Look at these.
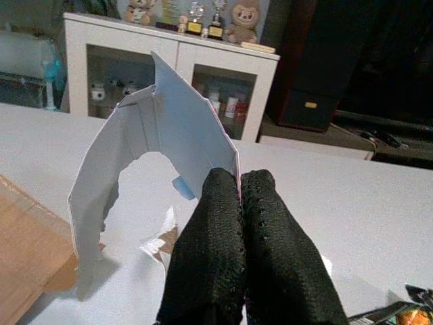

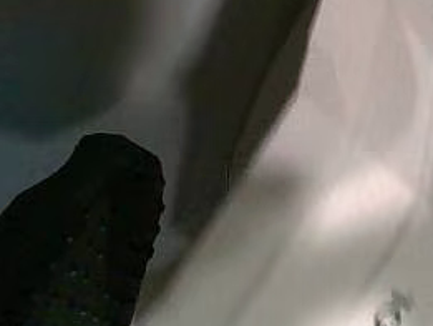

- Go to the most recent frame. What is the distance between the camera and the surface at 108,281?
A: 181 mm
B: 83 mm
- B: 83 mm
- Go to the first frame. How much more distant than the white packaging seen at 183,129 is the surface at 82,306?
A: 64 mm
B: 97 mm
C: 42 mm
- B: 97 mm
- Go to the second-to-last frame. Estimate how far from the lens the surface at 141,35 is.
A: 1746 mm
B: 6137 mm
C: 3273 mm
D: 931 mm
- D: 931 mm
